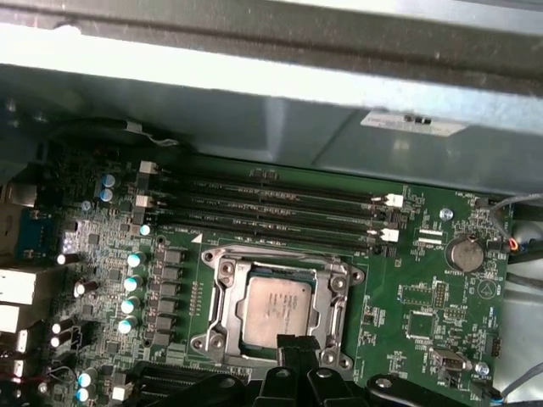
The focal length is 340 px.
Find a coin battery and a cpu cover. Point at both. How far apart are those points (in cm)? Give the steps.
Coin battery: pixel (466, 253), depth ~ 20.7 cm
Cpu cover: pixel (335, 316), depth ~ 20.5 cm
Offset across the image ~ 9.1 cm
Depth offset = 20.7 - 20.5 = 0.2 cm
Distance = sqrt(offset across the image**2 + depth offset**2) = sqrt(9.1**2 + 0.2**2) = 9.1 cm
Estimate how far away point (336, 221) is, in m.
0.21
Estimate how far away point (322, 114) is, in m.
0.11
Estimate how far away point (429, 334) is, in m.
0.21
